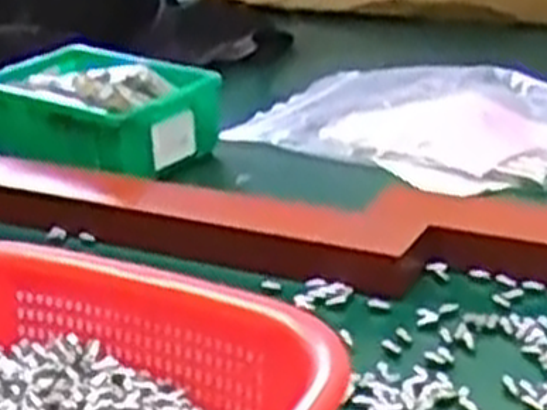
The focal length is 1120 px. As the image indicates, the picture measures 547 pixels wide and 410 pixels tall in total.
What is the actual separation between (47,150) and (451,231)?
0.952 feet

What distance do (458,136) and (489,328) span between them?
24.2cm

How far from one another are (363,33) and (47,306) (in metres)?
0.676

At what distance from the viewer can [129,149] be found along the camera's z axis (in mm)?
690

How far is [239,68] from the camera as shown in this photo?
962 mm

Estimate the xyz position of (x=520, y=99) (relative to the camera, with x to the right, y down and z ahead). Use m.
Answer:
(0.166, -0.071, 0.765)

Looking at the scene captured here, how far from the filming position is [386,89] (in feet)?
2.653

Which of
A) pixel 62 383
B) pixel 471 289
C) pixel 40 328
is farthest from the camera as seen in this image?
pixel 471 289

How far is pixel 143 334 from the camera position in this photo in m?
0.437

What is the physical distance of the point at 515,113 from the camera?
754 mm

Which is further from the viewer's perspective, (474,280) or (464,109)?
(464,109)

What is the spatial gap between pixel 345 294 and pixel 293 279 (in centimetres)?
2.8

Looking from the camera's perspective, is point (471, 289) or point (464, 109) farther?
point (464, 109)

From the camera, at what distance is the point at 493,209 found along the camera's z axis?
597 mm

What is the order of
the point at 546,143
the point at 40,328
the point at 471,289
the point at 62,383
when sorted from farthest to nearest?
the point at 546,143
the point at 471,289
the point at 40,328
the point at 62,383

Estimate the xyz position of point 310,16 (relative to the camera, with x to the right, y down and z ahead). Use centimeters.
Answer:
(3.4, -17.8, 106.1)

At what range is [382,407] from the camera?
463 millimetres

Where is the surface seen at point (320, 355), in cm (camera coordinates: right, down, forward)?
(1.5, 4.9, 36.2)

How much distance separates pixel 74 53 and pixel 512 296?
40.4cm

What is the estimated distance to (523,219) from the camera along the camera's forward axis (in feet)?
1.929

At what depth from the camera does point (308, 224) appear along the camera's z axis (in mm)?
613

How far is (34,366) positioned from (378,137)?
1.231 feet

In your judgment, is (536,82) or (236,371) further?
(536,82)
